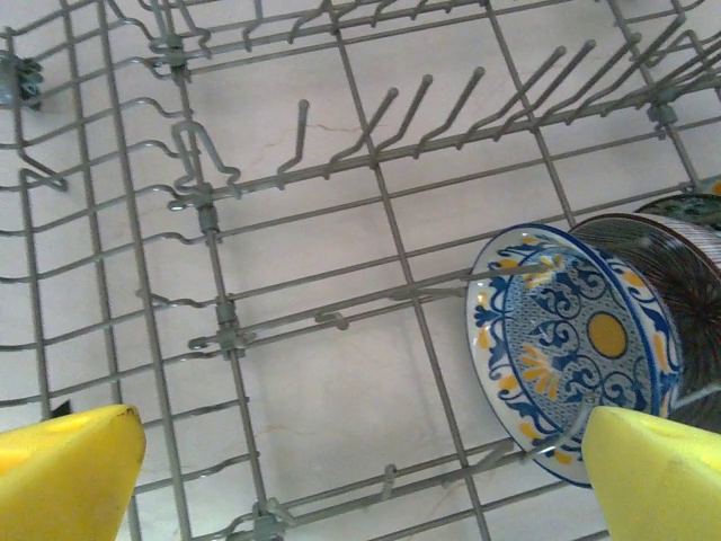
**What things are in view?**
Wire rack, several bowls, yellow gripper fingers

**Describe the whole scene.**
A grey wire dish rack with rows of tines sits over a pale surface. Several decorated bowls stand together on the right, while the rest of the rack is mostly empty. Two yellow gripper fingers reach in from the lower corners.

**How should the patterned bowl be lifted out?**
Grip it gently by the rim and lift it clear of the wire tines without knocking its neighbours.

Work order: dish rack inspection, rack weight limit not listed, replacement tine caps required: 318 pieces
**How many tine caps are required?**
318 pieces

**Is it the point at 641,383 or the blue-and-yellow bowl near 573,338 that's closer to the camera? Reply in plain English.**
It looks like the point at 641,383 is nearer.

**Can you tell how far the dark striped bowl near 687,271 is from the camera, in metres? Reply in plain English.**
Estimated at 0.171 m.

